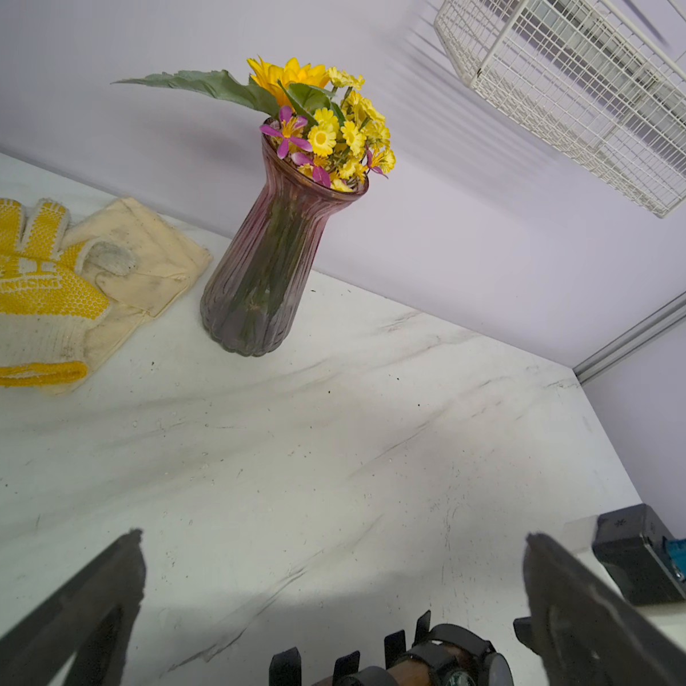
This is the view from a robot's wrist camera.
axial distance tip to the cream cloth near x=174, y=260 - 14.9 inches
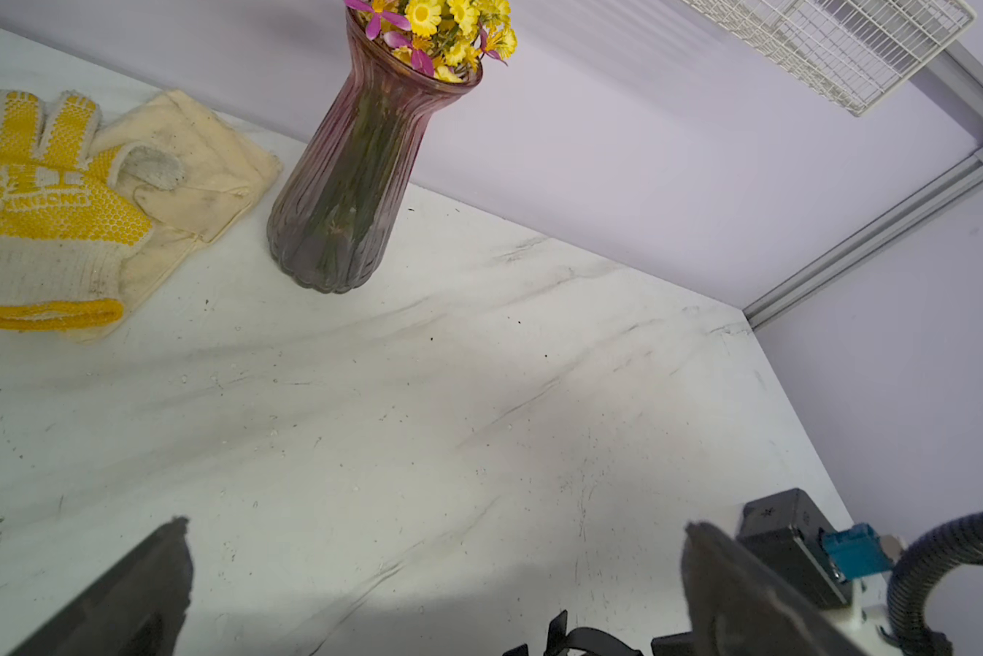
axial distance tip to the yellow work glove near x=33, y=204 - 9.9 inches
